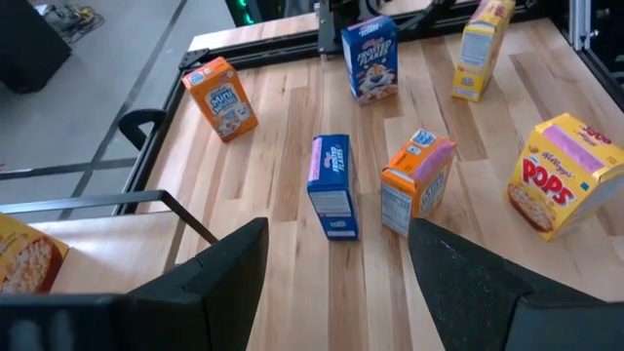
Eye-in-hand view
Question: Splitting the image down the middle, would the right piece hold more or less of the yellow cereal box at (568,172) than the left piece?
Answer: more

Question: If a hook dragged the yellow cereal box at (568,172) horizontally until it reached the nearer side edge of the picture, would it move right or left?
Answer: right

